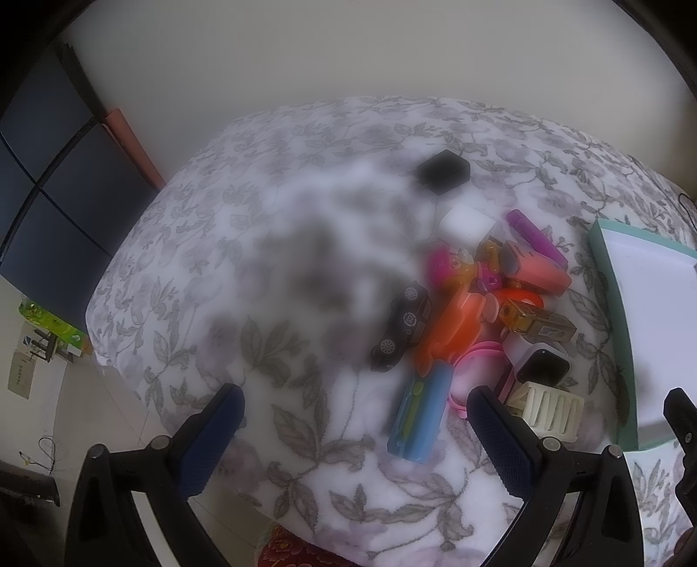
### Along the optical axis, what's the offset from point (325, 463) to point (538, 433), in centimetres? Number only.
-6.0

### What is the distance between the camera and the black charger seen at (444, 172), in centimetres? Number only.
25.4

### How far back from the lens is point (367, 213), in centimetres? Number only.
28.2

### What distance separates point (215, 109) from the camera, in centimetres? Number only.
62.7

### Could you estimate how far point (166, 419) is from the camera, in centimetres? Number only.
22.0

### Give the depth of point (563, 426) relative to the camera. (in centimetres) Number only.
11.6

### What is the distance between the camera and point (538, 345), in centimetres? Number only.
14.3

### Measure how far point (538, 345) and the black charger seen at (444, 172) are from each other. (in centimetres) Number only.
20.6

